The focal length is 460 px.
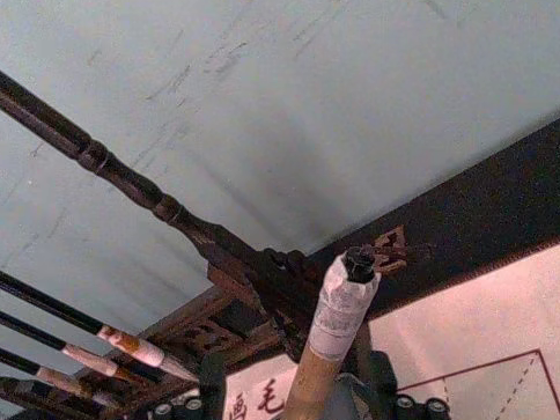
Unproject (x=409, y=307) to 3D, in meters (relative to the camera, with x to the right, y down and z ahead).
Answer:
(0.081, 0.061, 0.286)

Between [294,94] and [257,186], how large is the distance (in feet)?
0.282

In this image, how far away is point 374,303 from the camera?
313 millimetres

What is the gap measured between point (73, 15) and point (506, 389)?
1.024 feet

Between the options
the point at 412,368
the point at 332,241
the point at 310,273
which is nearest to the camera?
the point at 412,368

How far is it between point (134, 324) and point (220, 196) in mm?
239

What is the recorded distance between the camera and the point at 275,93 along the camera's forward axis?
0.983 ft

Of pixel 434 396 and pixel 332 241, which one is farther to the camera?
pixel 332 241

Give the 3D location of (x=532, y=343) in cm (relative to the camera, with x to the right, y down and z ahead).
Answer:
(12.4, 6.5, 22.1)

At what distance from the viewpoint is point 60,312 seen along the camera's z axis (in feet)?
0.845

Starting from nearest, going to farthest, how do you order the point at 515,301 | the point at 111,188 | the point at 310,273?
the point at 515,301
the point at 310,273
the point at 111,188

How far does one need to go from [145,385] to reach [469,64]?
307 millimetres

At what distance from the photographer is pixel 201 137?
1.074ft

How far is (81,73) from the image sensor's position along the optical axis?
297mm

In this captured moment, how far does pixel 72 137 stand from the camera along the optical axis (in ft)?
0.626

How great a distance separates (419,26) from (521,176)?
11.3 centimetres

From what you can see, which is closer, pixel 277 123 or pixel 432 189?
pixel 277 123

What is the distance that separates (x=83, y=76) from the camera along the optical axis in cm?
29.8

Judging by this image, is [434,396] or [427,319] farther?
[427,319]

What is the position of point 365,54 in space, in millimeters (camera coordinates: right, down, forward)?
(51, -94, 278)

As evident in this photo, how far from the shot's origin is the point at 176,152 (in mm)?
338

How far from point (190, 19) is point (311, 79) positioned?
0.081 m

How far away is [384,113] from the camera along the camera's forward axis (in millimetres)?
306
